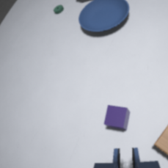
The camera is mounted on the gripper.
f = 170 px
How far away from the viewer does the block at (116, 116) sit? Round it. ~0.21 m
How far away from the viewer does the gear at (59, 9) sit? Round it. ~0.38 m
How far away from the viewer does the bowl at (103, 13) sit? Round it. ~0.32 m
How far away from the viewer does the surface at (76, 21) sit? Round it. ~0.35 m
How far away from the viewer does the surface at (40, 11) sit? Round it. ~0.42 m
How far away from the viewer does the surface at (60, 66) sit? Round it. ~0.31 m
